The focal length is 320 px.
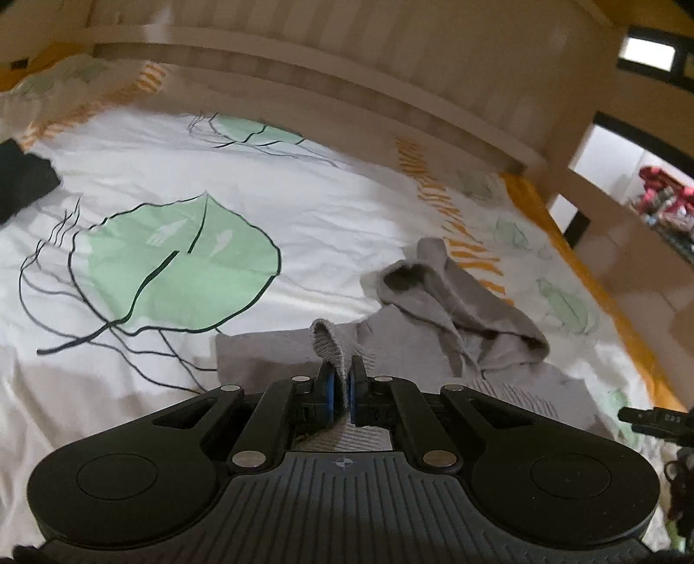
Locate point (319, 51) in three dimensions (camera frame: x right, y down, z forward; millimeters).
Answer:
(-73, -741, 802)

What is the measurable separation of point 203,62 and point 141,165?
2.303 ft

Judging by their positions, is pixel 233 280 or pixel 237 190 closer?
pixel 233 280

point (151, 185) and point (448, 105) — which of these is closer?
point (151, 185)

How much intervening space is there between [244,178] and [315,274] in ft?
0.74

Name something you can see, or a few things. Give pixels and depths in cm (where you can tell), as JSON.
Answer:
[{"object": "dark garment", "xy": [21, 173]}, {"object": "ribbed grey cuff", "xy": [327, 342]}, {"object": "wooden bed rail", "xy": [348, 71], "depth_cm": 84.9}, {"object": "grey hooded sweatshirt", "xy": [269, 351], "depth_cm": 24.1}, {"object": "white bedsheet", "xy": [304, 195], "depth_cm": 48.9}]

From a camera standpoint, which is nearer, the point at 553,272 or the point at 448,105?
the point at 553,272

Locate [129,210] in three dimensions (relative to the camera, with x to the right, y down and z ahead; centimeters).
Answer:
(-27.1, -10.2, 33.6)

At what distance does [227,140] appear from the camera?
22.08 inches

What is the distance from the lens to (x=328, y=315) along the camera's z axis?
1.025ft

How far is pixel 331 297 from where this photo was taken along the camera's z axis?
33.3cm

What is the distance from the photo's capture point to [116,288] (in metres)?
0.24

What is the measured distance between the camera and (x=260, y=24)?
0.74m

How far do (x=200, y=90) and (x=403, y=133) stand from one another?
0.65 metres

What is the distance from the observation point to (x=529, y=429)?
0.07 metres

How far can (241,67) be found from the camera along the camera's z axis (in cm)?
82.8

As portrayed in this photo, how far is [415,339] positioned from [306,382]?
219 millimetres

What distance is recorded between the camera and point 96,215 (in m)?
0.30
